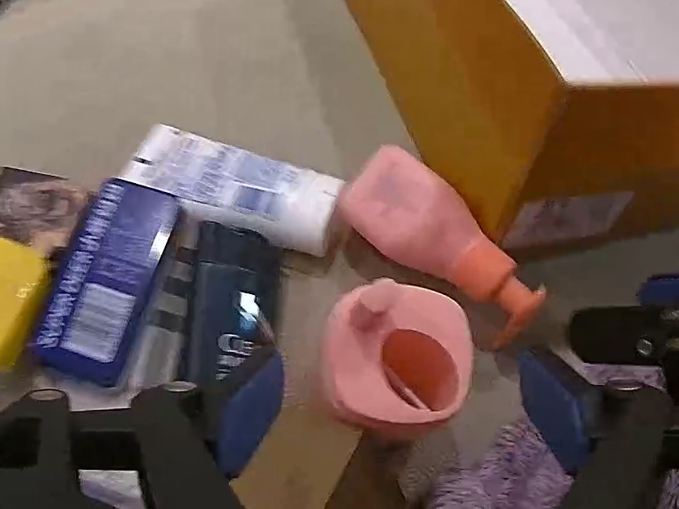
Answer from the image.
- If the robot turned its wrist camera as little as possible so that the white tube ended up dead centre, would it turn right or left?
= left
- After the blue pack and the pink bottle at column 424, row 225 trade places, the pink bottle at column 424, row 225 ends up on which side of where it started in the image, right or left?
= left
- If the box drawn around the blue pack is expanded until it covers the white tube too, which vertical edge of the box stays where it was, the right or left one?
= left
